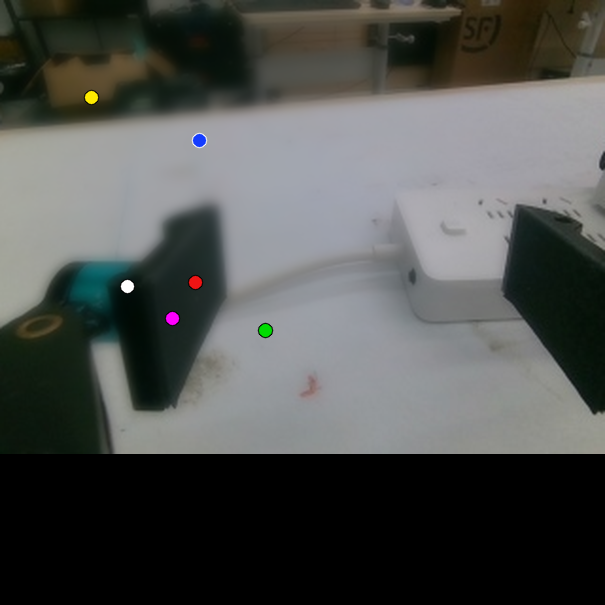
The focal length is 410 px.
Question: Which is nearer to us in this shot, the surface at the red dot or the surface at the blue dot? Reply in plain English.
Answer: That's the surface at the red dot.

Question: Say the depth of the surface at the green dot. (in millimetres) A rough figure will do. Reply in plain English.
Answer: About 211mm.

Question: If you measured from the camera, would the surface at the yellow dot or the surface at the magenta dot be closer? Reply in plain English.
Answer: The surface at the magenta dot, I think.

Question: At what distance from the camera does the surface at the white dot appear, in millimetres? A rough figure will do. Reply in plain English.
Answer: 70mm.

